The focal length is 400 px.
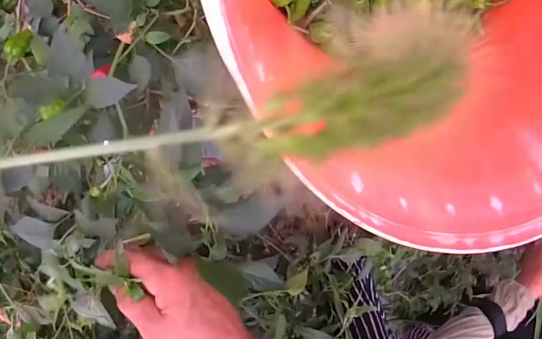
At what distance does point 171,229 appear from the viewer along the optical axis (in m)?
0.273

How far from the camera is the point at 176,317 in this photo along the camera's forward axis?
0.257 meters

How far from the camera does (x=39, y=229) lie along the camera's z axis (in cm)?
31.8

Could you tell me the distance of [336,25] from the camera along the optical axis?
14.31 inches

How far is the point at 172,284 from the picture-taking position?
263 millimetres

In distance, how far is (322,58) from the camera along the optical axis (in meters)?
0.362
